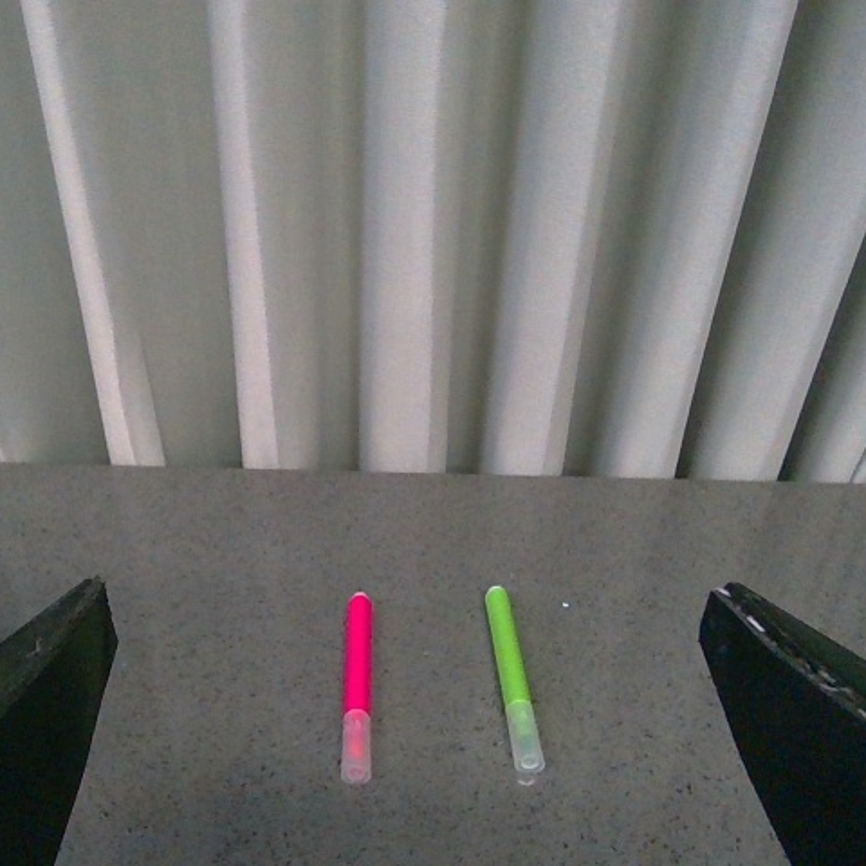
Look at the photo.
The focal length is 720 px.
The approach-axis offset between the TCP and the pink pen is 0.241 m.
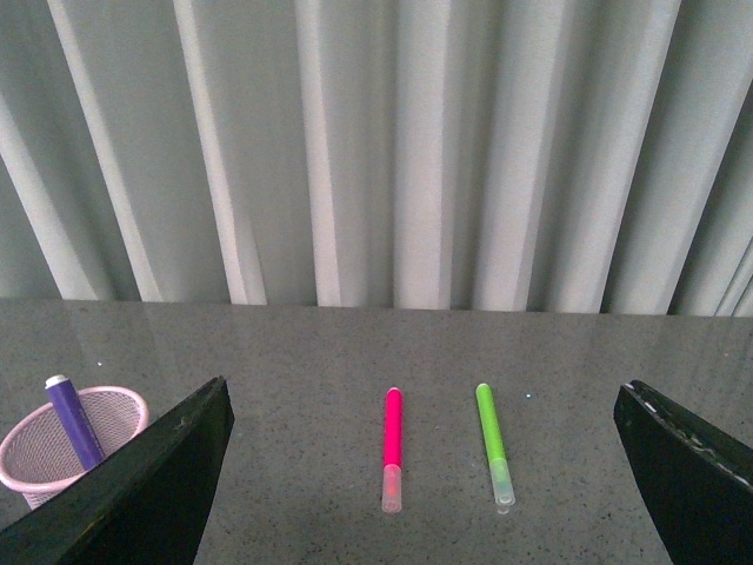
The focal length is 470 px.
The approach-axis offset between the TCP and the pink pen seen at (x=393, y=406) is 0.263 m.
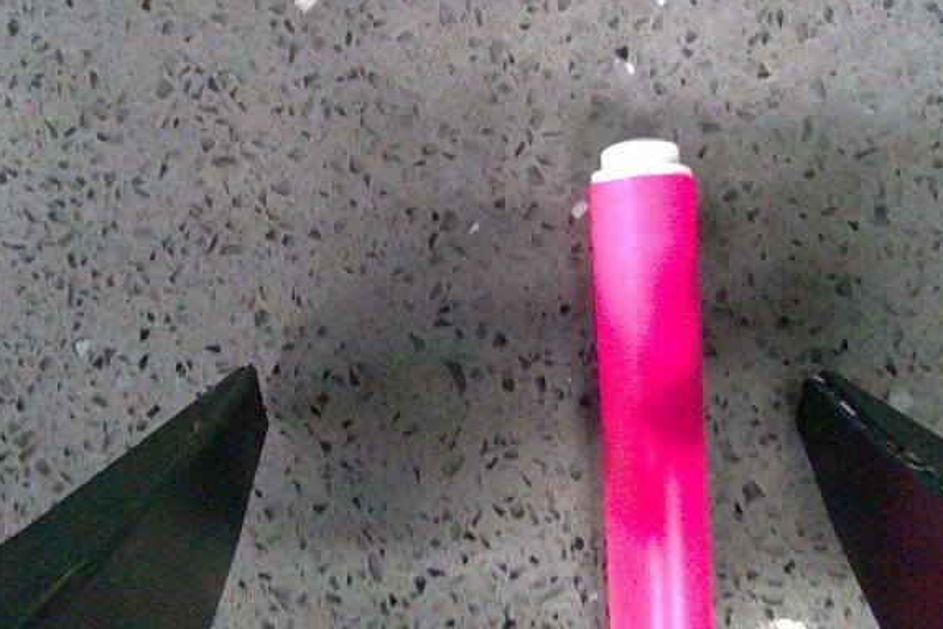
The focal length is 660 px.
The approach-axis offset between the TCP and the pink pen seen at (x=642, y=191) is 0.007 m.
